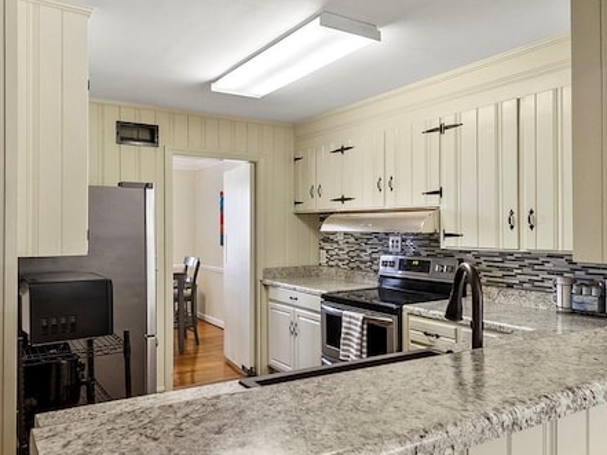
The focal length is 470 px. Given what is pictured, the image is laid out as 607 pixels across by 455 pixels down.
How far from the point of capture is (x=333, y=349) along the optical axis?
3617 mm

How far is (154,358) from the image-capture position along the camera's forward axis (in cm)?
309

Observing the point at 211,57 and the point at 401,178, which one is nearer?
the point at 211,57

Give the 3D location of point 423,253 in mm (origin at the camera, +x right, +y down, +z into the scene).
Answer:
(949, 207, 3767)

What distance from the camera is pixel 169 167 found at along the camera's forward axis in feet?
13.1

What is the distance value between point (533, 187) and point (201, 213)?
5.43 metres

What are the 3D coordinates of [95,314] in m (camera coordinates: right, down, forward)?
(-0.93, 0.39, 2.05)

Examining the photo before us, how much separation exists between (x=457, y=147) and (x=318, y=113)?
1.49 m

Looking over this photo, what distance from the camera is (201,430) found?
0.57m

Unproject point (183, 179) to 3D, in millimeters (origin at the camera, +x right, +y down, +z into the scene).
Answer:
(-1956, -787, 7483)

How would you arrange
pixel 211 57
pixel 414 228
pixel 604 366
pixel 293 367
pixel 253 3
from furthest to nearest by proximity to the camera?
pixel 293 367 → pixel 414 228 → pixel 211 57 → pixel 253 3 → pixel 604 366

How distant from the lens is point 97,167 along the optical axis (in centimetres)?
366

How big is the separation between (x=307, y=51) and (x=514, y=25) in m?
1.04

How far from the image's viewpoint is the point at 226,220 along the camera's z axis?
196 inches

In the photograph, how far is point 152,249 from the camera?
2977 mm

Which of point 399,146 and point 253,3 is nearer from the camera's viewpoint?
point 253,3

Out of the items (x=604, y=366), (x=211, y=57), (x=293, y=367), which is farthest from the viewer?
(x=293, y=367)

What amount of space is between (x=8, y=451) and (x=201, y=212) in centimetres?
578

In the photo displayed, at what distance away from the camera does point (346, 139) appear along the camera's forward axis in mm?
4063

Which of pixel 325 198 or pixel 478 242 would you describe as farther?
pixel 325 198

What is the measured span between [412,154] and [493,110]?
27.2 inches

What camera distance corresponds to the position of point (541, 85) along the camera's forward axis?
8.70 ft

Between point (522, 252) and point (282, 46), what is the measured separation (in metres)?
1.90
